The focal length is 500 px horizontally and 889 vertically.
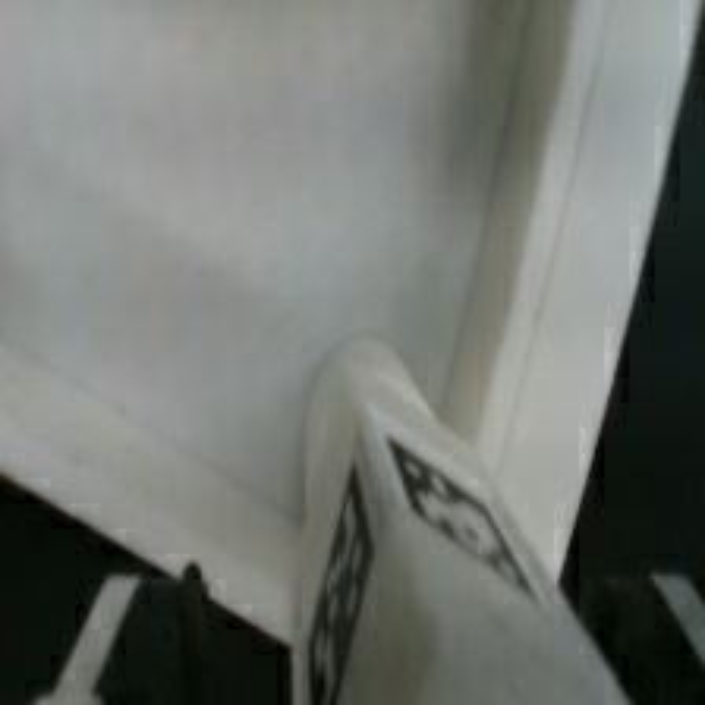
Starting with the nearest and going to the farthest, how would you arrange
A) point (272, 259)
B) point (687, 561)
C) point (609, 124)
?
point (609, 124)
point (272, 259)
point (687, 561)

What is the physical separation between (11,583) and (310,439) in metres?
0.085

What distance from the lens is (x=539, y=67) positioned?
124 mm

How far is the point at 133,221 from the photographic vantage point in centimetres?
12.9

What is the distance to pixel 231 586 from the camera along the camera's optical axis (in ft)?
0.380

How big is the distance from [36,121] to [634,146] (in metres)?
0.144

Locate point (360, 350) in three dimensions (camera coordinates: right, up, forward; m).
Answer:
(0.001, -0.001, 0.135)

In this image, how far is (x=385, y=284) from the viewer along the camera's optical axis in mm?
139

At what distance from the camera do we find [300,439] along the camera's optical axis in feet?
0.461

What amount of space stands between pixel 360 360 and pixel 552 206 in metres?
0.051

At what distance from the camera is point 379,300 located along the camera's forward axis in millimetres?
139

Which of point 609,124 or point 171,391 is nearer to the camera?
point 609,124

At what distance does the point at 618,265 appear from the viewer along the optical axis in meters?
0.116

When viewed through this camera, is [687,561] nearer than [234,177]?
No

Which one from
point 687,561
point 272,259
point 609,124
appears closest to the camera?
point 609,124

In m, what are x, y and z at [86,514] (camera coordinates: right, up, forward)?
(-0.060, -0.021, 0.111)

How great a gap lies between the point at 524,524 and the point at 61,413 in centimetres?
11.5

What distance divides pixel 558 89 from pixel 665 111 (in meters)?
0.025

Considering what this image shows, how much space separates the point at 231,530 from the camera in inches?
4.91

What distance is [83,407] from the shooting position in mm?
130

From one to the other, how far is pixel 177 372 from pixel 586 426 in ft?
0.344

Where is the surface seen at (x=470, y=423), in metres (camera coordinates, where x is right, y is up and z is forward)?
(0.028, -0.011, 0.123)

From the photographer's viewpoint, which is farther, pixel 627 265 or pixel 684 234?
pixel 684 234
